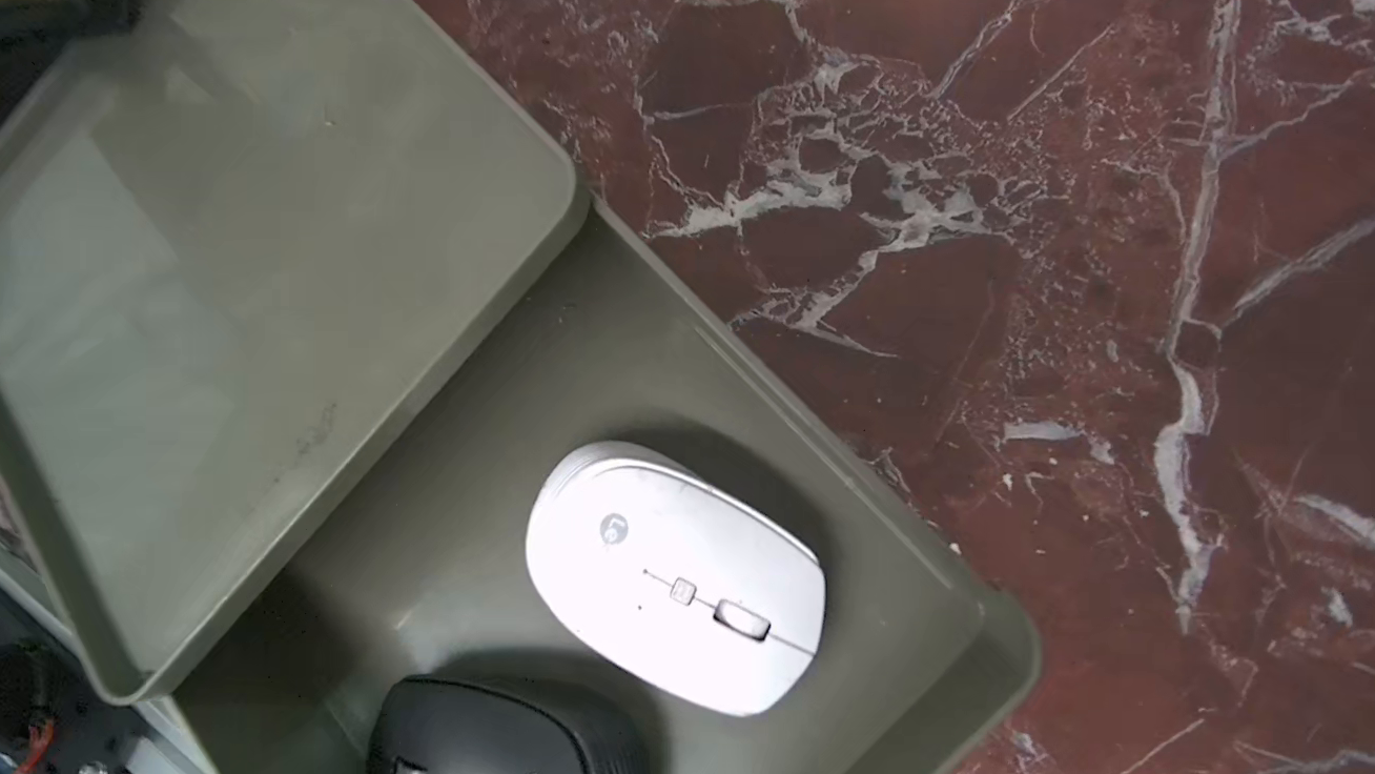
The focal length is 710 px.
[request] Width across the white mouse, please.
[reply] The white mouse: about 0.057 m.
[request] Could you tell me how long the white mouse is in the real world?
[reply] It measures roughly 0.095 m.
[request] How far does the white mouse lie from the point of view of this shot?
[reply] Roughly 0.209 m from the viewpoint.
